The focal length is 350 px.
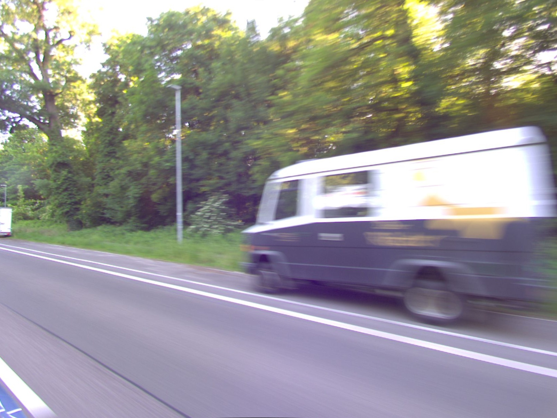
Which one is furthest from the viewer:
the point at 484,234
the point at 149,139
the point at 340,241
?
the point at 149,139

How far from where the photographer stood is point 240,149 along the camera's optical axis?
20.7m

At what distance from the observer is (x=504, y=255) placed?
460 cm

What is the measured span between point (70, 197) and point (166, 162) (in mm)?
15862

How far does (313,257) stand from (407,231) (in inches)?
67.4

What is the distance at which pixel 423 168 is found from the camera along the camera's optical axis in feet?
17.6

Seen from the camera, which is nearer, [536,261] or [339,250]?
[536,261]

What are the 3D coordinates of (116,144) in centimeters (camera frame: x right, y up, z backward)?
(-1485, 574, -3106)

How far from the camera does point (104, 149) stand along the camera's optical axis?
3092 centimetres

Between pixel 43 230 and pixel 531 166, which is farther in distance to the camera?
pixel 43 230

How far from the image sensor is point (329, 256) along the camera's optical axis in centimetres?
622

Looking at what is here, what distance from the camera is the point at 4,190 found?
45794 millimetres

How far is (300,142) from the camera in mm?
15386

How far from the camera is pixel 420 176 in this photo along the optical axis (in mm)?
5359

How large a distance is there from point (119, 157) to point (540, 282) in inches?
1176

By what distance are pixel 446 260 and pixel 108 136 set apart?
32.3m

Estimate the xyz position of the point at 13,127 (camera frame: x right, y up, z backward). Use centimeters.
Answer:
(-2449, 732, -3089)

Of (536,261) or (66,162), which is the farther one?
(66,162)

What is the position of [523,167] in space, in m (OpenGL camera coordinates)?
(3.13, 0.52, -4.61)

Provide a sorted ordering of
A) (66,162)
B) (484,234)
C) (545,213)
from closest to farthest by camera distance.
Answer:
(545,213) < (484,234) < (66,162)

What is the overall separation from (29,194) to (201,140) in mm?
43375

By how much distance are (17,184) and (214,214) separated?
43111 millimetres

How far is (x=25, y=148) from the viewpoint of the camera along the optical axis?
47.7 m
